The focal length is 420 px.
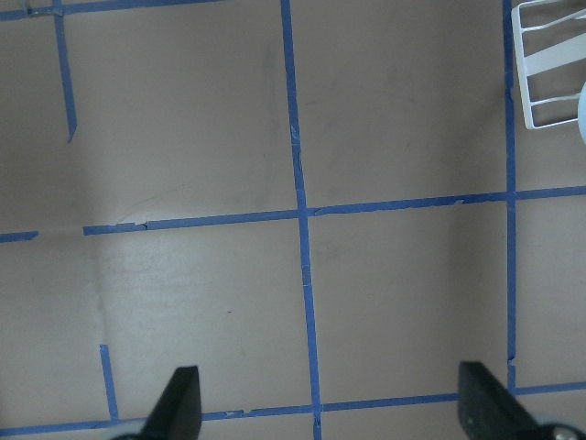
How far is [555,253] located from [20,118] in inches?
24.40

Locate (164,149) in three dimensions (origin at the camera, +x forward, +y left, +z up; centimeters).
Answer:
(46.7, 14.7, 7.4)

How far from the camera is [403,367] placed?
1.660 feet

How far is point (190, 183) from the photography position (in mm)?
472

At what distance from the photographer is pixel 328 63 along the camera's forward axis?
1.496ft

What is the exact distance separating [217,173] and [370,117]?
0.180 metres

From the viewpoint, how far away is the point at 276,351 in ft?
1.645

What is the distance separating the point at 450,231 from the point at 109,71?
415 millimetres

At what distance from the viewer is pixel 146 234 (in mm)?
479

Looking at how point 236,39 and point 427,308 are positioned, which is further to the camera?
point 427,308

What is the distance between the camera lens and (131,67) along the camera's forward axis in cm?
45.4

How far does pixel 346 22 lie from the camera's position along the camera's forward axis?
1.478 ft

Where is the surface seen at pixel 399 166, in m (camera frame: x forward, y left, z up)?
(0.473, -0.113, 0.057)

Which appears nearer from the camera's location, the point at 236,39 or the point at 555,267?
the point at 236,39

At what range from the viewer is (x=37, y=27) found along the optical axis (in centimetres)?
44.7

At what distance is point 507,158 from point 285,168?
0.817 ft

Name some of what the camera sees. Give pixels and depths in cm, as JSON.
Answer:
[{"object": "rack", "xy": [550, 64], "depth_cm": 40.7}]
